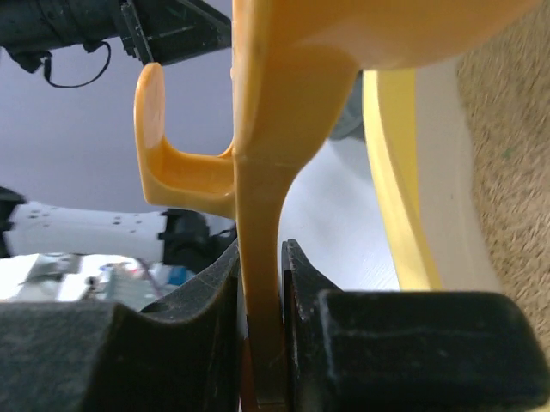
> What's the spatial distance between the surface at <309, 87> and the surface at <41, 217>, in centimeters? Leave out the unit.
50.5
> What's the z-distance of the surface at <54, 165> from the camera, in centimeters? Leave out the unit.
70.6
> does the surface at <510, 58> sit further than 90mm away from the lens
Yes
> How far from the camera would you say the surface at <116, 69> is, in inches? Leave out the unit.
25.1
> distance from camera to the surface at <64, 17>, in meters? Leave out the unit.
0.278
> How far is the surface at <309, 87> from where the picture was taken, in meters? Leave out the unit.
0.067
